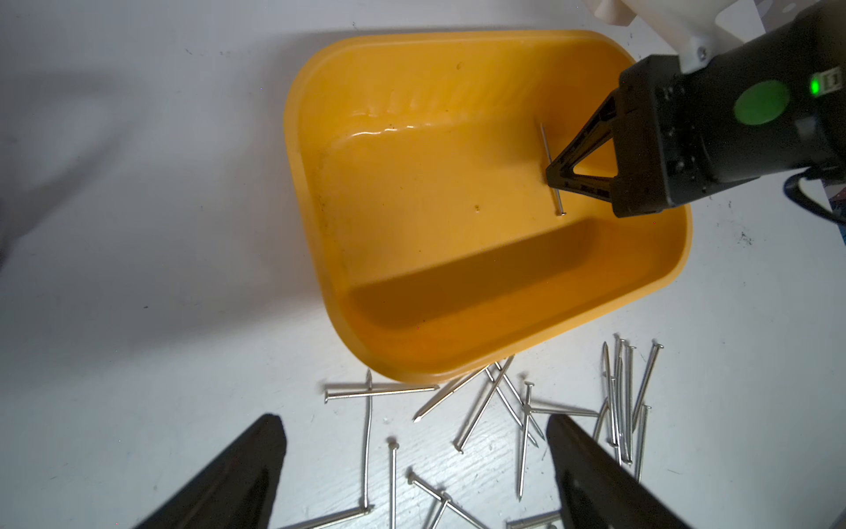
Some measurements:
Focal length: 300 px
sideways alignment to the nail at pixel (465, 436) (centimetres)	right by 3.2
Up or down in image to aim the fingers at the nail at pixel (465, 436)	down
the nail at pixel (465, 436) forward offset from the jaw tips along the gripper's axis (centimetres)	6.5
